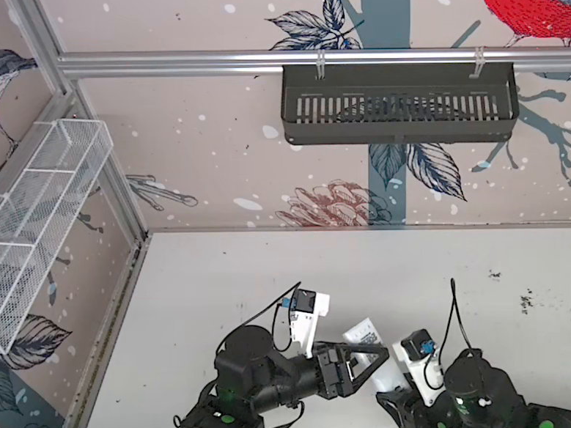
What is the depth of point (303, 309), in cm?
72.4
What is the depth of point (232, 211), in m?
1.262
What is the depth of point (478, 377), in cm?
58.9
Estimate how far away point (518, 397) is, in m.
0.605
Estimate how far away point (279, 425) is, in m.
0.699
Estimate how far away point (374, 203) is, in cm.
125.9
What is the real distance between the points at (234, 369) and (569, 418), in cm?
37.8
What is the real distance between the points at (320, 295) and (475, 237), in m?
0.640
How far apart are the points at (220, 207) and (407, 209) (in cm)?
44.5
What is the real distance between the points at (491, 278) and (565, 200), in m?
0.286
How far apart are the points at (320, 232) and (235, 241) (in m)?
0.200
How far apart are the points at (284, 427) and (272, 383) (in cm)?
6.4
